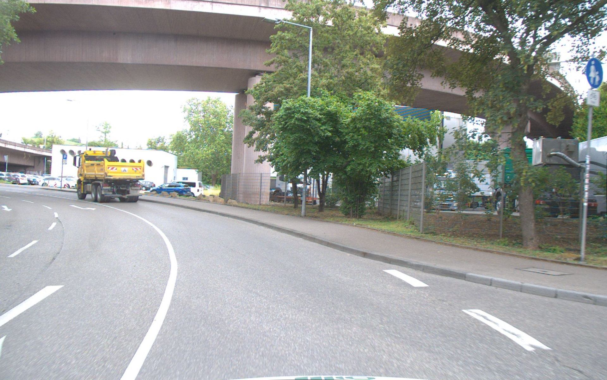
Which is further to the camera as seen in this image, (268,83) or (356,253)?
(268,83)

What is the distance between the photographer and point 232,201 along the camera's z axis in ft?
113

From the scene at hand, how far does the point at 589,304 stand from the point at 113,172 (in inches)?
1173

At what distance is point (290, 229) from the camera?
16488mm

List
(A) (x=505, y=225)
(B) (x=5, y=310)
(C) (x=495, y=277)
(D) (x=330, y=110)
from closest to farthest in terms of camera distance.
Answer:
1. (B) (x=5, y=310)
2. (C) (x=495, y=277)
3. (A) (x=505, y=225)
4. (D) (x=330, y=110)

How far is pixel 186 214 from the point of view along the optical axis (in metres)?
25.2

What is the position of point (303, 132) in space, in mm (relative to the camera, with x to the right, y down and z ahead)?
(-200, -2061, 20436)

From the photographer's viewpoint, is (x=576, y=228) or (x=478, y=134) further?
(x=576, y=228)

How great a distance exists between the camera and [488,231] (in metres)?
16.4

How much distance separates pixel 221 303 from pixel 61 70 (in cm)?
3436

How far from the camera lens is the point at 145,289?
7650 mm

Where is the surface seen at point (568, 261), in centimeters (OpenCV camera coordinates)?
(518, 140, 1015)

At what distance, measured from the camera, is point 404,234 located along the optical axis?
15369mm

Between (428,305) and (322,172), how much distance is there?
15.3 metres

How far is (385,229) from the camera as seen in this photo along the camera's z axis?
55.5ft

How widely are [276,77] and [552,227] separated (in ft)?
49.6

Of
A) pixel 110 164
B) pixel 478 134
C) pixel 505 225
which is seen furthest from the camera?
pixel 110 164

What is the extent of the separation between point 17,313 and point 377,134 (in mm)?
16063

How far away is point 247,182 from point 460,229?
73.8 ft

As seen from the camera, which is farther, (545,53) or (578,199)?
(578,199)

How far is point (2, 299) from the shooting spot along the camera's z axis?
22.9ft

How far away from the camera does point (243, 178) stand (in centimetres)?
4186

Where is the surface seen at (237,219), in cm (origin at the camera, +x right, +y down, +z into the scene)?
(-306, 135, 2209)
